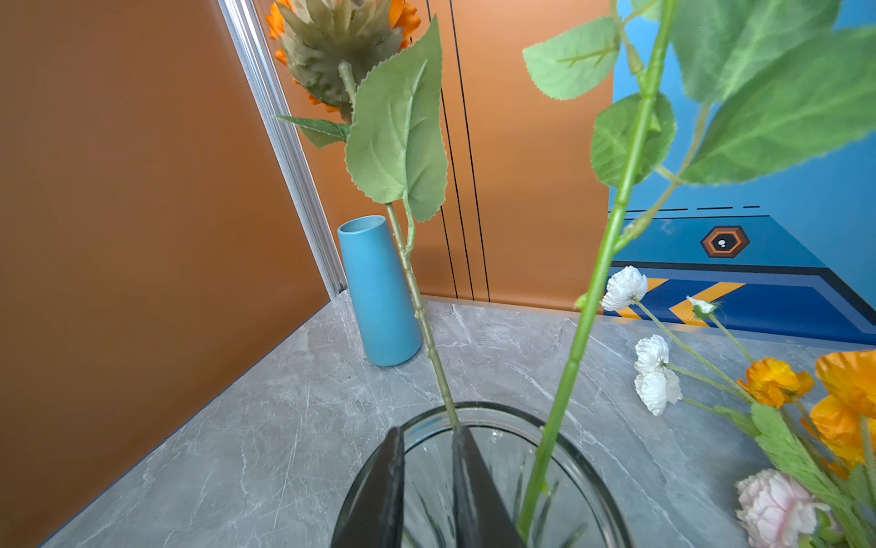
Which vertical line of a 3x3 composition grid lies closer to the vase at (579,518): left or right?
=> Right.
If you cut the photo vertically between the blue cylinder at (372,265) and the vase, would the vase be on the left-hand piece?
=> No.
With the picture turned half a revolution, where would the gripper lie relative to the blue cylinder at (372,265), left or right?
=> Left.
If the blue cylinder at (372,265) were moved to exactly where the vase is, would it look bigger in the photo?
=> Yes.
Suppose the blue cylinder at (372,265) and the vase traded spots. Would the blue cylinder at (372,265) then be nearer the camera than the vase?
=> Yes.
